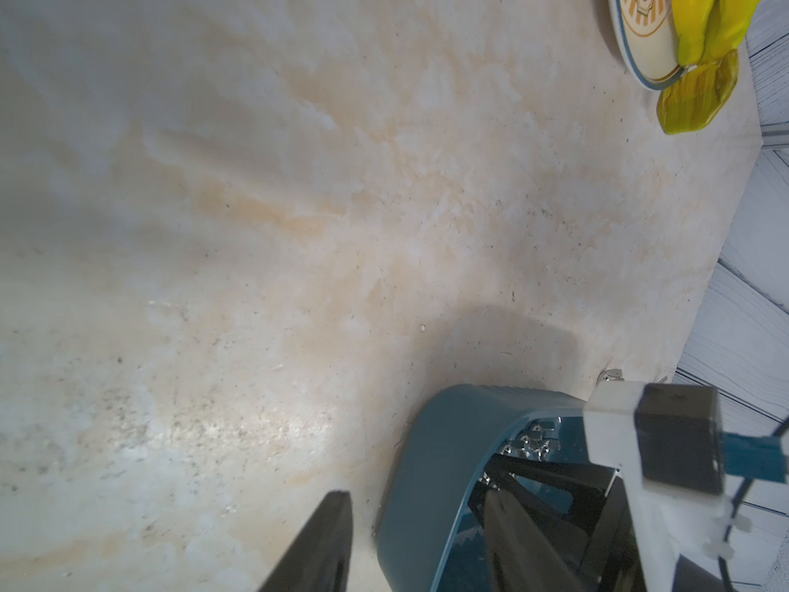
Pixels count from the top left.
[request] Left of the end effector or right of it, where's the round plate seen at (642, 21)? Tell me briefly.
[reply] Confirmed: right.
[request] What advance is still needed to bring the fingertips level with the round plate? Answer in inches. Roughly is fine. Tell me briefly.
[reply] That'd be 10 inches.
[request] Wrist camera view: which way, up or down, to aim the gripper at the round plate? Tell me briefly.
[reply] In the picture, up.
